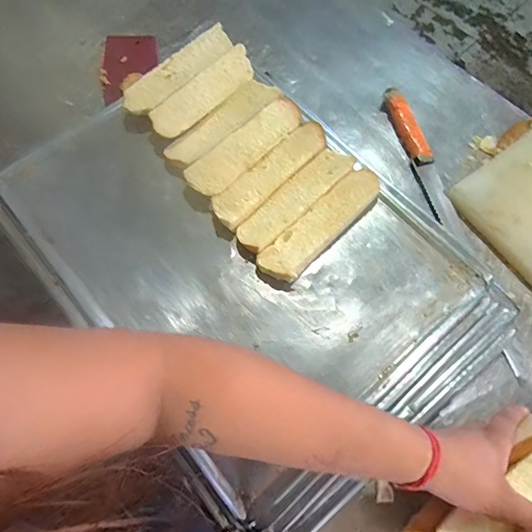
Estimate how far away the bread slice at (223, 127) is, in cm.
49.0
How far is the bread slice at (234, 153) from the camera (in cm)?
47.7
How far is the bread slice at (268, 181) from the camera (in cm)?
46.5
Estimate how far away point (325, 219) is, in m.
0.435
